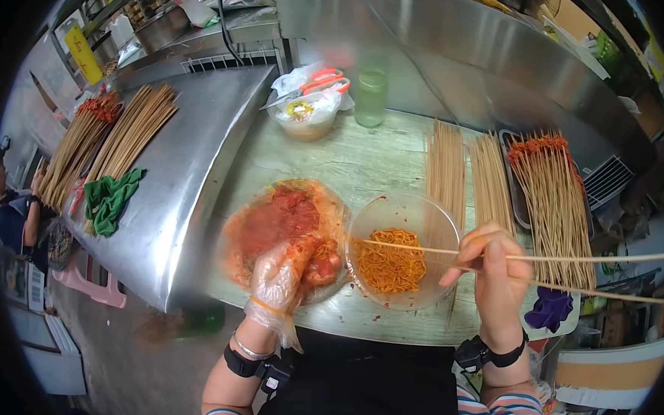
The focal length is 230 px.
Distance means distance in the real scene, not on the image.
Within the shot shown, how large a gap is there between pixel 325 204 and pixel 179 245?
26.7cm

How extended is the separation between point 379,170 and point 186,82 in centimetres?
60.3

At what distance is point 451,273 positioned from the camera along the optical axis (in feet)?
0.635

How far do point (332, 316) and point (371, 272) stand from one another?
10.9cm

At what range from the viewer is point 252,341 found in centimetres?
23.8

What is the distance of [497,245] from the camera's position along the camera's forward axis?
0.150 m

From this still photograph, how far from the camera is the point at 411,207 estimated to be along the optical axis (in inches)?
17.68

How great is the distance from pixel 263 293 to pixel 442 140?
0.513m

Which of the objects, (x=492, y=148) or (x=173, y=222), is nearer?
(x=173, y=222)

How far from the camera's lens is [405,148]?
0.515 m

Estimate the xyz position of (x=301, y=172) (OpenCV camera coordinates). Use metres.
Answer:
(-0.066, -0.075, 0.498)

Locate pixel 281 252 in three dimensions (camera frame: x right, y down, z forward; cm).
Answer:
(-6.0, 5.3, 26.6)

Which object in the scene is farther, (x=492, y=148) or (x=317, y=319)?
(x=492, y=148)

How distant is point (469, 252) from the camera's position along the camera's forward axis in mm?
169

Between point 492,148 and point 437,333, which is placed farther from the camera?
point 492,148

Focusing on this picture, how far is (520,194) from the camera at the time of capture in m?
0.452

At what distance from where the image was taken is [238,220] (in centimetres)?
39.0

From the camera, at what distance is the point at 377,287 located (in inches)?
14.13

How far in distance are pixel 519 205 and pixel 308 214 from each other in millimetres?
517

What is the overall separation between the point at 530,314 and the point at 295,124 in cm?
67.2

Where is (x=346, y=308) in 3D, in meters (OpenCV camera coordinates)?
(0.024, 0.180, 0.385)
